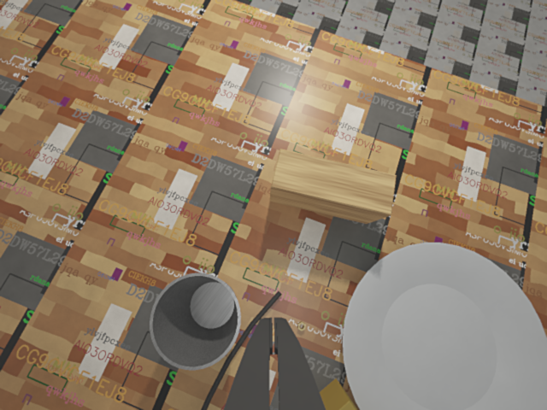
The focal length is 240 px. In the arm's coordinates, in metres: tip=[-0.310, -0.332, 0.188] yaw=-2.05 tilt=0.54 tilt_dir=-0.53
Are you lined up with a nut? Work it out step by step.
Nut: at (299, 324)
Going straight down, the gripper lands at: (268, 283)
Error right in the image ≈ 0.040 m
Error up in the image ≈ -0.053 m
Image right, in the arm's axes = (cos(yaw), sin(yaw)) = (cos(-2.05), sin(-2.05)) = (-0.461, -0.887)
Image up, in the arm's axes = (-sin(yaw), cos(yaw)) = (0.887, -0.461)
Move = error right * image right + error up * image up = 0.040 * (-0.461, -0.887) + (-0.053) * (0.887, -0.461) = (-0.065, -0.011) m
Target = tip + move = (-0.310, -0.332) + (-0.065, -0.011) = (-0.375, -0.343) m
Distance to move = sqrt((-0.065)^2 + (-0.011)^2) = 0.066 m
Lined up (within 0.02 m)? 0.066 >= 0.02, so no
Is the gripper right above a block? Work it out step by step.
Block: at (332, 187)
Going straight down, the gripper lands at: (268, 283)
Error right in the image ≈ 0.076 m
Error up in the image ≈ 0.115 m
Image right, in the arm's axes = (cos(yaw), sin(yaw)) = (cos(-2.05), sin(-2.05)) = (-0.461, -0.887)
Image up, in the arm's axes = (-sin(yaw), cos(yaw)) = (0.887, -0.461)
Move = error right * image right + error up * image up = 0.076 * (-0.461, -0.887) + 0.115 * (0.887, -0.461) = (0.067, -0.120) m
Target = tip + move = (-0.310, -0.332) + (0.067, -0.120) = (-0.243, -0.452) m
Distance to move = sqrt(0.067^2 + (-0.120)^2) = 0.137 m
Lined up (within 0.02 m)? 0.137 >= 0.02, so no
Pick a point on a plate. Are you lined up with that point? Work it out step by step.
Plate: at (443, 335)
Going straight down, the gripper lands at: (268, 283)
Error right in the image ≈ 0.232 m
Error up in the image ≈ -0.072 m
Image right, in the arm's axes = (cos(yaw), sin(yaw)) = (cos(-2.05), sin(-2.05)) = (-0.461, -0.887)
Image up, in the arm's axes = (-sin(yaw), cos(yaw)) = (0.887, -0.461)
Move = error right * image right + error up * image up = 0.232 * (-0.461, -0.887) + (-0.072) * (0.887, -0.461) = (-0.171, -0.173) m
Target = tip + move = (-0.310, -0.332) + (-0.171, -0.173) = (-0.481, -0.505) m
Distance to move = sqrt((-0.171)^2 + (-0.173)^2) = 0.243 m
Lined up (within 0.02 m)? 0.243 >= 0.02, so no
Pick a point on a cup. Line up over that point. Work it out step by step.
Cup: at (195, 321)
Going straight down, the gripper lands at: (268, 283)
Error right in the image ≈ -0.098 m
Error up in the image ≈ -0.046 m
Image right, in the arm's axes = (cos(yaw), sin(yaw)) = (cos(-2.05), sin(-2.05)) = (-0.461, -0.887)
Image up, in the arm's axes = (-sin(yaw), cos(yaw)) = (0.887, -0.461)
Move = error right * image right + error up * image up = -0.098 * (-0.461, -0.887) + (-0.046) * (0.887, -0.461) = (0.004, 0.108) m
Target = tip + move = (-0.310, -0.332) + (0.004, 0.108) = (-0.306, -0.224) m
Distance to move = sqrt(0.004^2 + 0.108^2) = 0.108 m
Lined up before the move (within 0.02 m)? 0.108 >= 0.02, so no
